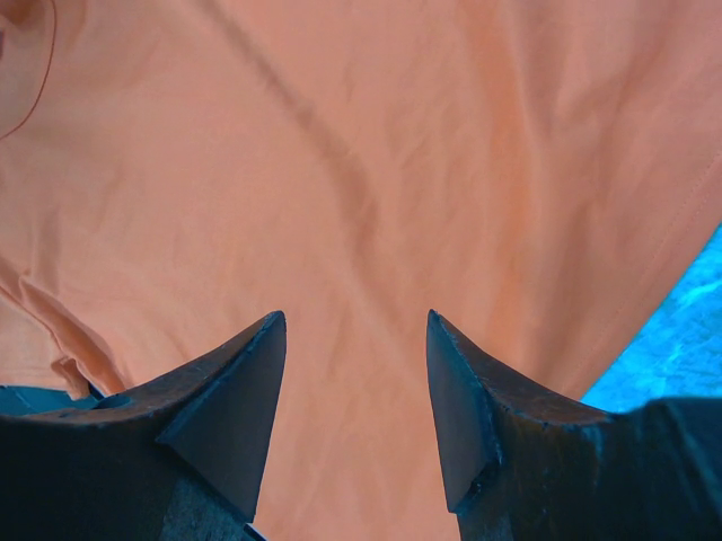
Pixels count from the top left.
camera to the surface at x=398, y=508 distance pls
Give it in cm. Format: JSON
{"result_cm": 30.4}
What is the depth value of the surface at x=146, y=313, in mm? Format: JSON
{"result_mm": 365}
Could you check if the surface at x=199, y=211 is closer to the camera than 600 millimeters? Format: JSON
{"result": true}
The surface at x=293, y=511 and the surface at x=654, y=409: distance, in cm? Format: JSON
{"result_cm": 36.0}
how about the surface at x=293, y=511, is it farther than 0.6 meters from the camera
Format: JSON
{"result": false}
